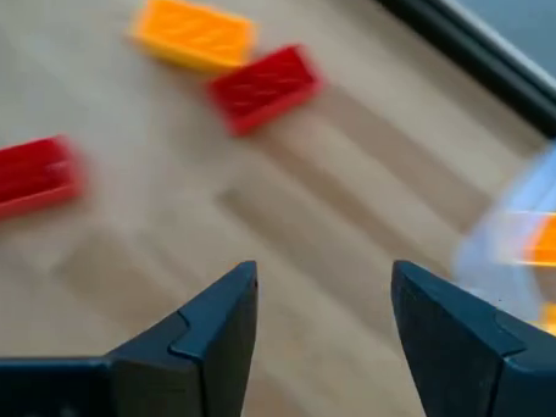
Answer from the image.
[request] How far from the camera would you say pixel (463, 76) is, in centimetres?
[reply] 28.0
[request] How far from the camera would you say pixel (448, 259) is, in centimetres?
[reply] 25.5
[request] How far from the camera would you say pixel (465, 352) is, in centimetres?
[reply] 6.8
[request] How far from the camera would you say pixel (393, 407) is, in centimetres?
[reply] 23.4
